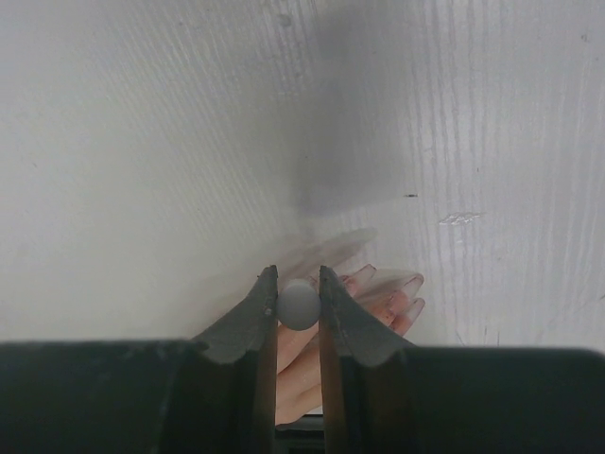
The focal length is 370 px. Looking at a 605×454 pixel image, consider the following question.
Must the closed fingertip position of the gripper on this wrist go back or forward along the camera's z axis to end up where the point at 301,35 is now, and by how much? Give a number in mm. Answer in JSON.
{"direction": "back", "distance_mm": 22}

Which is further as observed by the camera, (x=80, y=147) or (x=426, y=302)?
(x=426, y=302)

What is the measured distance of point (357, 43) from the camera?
0.126 m

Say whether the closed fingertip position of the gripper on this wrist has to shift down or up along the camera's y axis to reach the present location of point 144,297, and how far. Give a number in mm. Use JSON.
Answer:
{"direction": "down", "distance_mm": 23}

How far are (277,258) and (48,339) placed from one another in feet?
0.692

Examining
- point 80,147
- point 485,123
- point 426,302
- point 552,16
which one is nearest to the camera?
point 552,16

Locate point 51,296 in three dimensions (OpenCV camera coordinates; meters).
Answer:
(-0.168, 0.043, 0.243)

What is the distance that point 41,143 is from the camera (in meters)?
0.171

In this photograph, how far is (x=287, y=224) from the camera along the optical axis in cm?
17.7

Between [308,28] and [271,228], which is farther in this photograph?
[271,228]

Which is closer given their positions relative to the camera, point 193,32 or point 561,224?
point 193,32

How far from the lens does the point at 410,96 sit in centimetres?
13.3

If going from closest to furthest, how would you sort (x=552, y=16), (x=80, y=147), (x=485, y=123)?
(x=552, y=16), (x=485, y=123), (x=80, y=147)

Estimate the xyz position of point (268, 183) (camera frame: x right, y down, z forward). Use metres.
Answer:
(-0.015, -0.022, 0.165)

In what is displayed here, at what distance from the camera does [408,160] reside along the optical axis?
0.148 m

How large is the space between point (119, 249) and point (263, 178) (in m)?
0.100

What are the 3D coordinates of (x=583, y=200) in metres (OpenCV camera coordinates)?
(0.112, -0.012, 0.146)

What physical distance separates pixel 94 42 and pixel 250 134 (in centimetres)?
6.8

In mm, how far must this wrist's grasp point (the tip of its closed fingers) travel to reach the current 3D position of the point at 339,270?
44

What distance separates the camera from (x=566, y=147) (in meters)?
0.135

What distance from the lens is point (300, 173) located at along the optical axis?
0.159 m

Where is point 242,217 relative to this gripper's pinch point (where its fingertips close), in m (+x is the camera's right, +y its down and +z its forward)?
(-0.028, -0.025, 0.029)

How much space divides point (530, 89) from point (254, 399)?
5.20 inches

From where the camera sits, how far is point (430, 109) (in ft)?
0.442

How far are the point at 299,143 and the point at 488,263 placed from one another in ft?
0.340

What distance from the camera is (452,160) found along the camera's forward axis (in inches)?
5.70
